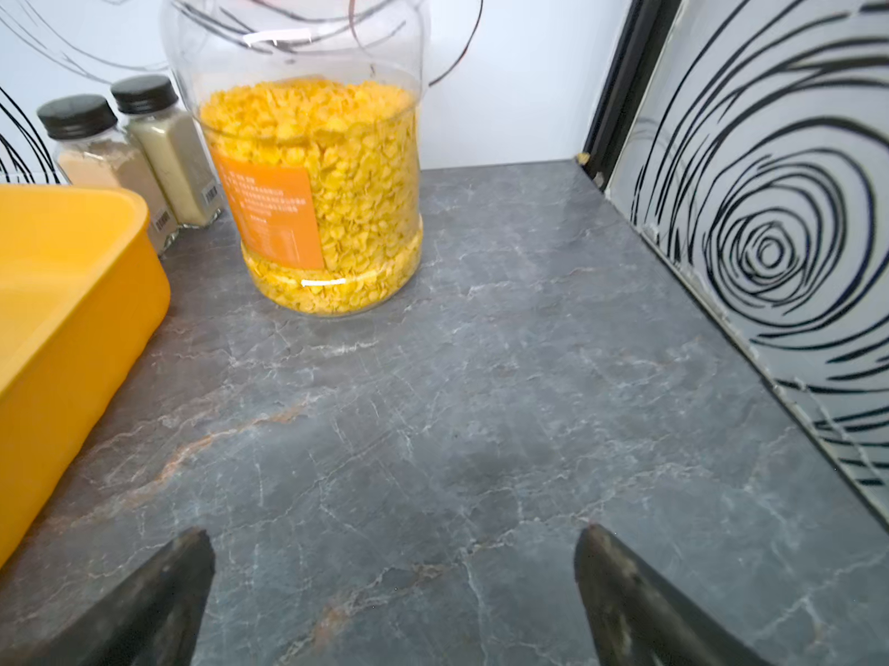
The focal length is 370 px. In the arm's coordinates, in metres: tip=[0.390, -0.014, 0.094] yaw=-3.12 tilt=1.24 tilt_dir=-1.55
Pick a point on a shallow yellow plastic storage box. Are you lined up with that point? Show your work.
Shallow yellow plastic storage box: pixel (22, 285)
Spot straight below the gripper: (394, 616)
Error right in the picture ≈ -0.285 m
Error up in the picture ≈ 0.188 m
Picture right, in the arm's axes = (cos(yaw), sin(yaw)) = (cos(-3.12), sin(-3.12)) = (-1.000, -0.022)
Picture up, in the arm's axes = (-sin(yaw), cos(yaw)) = (0.022, -1.000)
Move = error right × picture right + error up × picture up = -0.285 × (-1.000, -0.022) + 0.188 × (0.022, -1.000) = (0.289, -0.182) m
New position = tip + move = (0.390, -0.014) + (0.289, -0.182) = (0.679, -0.196) m
Length of the move = √(0.289² + (-0.182)²) = 0.342 m
Lined up (within 0.02 m)? 0.342 ≥ 0.02, so no
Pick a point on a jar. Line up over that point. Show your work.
Jar: pixel (100, 158)
Spot straight below the gripper: (394, 616)
Error right in the picture ≈ -0.208 m
Error up in the picture ≈ 0.230 m
Picture right, in the arm's axes = (cos(yaw), sin(yaw)) = (cos(-3.12), sin(-3.12)) = (-1.000, -0.022)
Picture up, in the arm's axes = (-sin(yaw), cos(yaw)) = (0.022, -1.000)
Move = error right × picture right + error up × picture up = -0.208 × (-1.000, -0.022) + 0.230 × (0.022, -1.000) = (0.213, -0.225) m
New position = tip + move = (0.390, -0.014) + (0.213, -0.225) = (0.603, -0.239) m
Length of the move = √(0.213² + (-0.225)²) = 0.310 m
Lined up before the move (within 0.02 m)? 0.310 ≥ 0.02, so no
